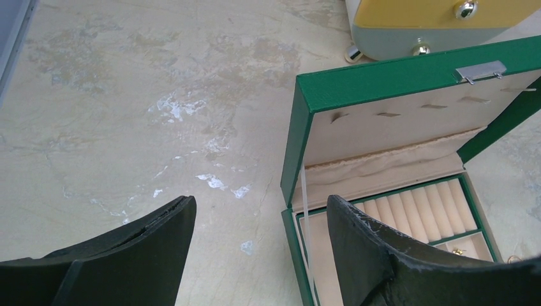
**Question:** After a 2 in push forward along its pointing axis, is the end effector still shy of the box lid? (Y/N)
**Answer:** Y.

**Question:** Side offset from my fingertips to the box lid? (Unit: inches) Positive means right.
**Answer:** 5.8

